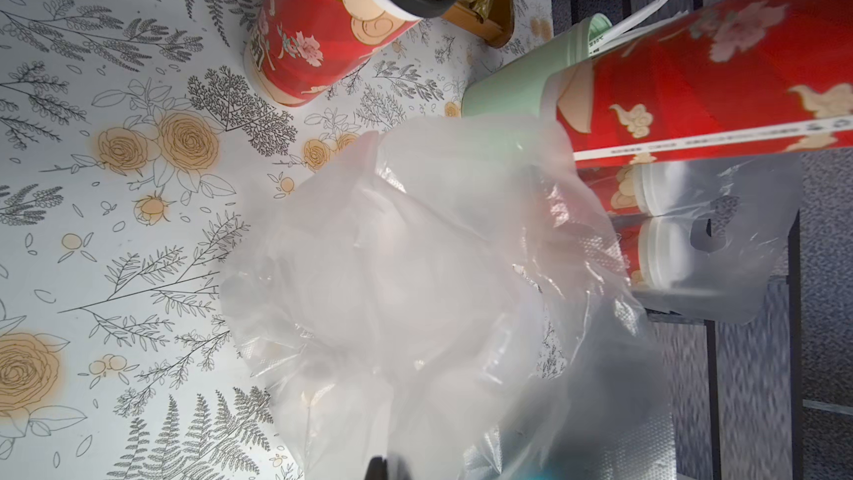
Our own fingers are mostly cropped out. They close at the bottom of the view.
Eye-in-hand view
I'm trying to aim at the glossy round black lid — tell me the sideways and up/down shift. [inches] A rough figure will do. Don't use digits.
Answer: one inch right, then five inches up
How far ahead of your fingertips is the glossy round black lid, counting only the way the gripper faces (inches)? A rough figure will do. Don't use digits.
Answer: six inches
